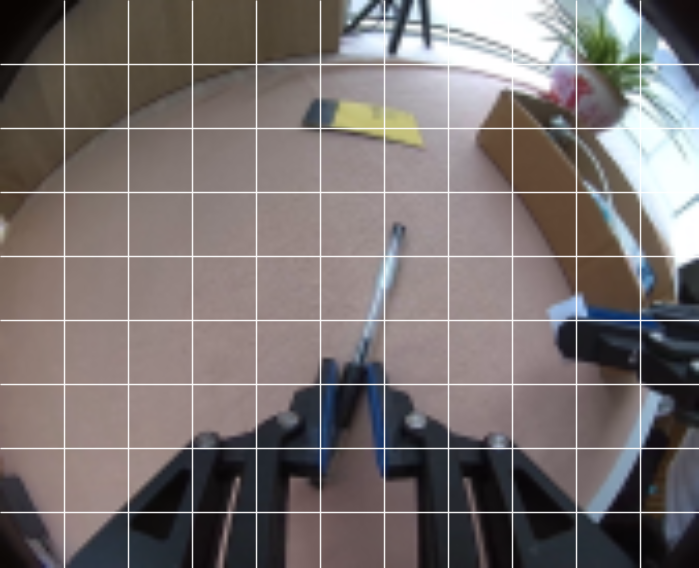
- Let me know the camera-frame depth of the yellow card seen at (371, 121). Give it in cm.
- I'd say 19.4 cm.
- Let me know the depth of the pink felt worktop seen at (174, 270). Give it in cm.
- It's 13.5 cm away.
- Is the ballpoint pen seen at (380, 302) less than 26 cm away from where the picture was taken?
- Yes.
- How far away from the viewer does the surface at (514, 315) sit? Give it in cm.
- Approximately 15.5 cm.
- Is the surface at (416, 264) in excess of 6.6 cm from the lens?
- Yes.
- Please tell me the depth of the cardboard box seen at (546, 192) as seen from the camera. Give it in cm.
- Roughly 16.0 cm from the viewpoint.
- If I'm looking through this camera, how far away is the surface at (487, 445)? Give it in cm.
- About 6.7 cm from the camera.
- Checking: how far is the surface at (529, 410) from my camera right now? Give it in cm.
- About 13.5 cm.
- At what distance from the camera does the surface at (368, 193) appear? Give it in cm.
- Close to 16.8 cm.
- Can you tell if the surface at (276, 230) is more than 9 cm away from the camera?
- Yes.
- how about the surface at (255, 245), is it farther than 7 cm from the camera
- Yes.
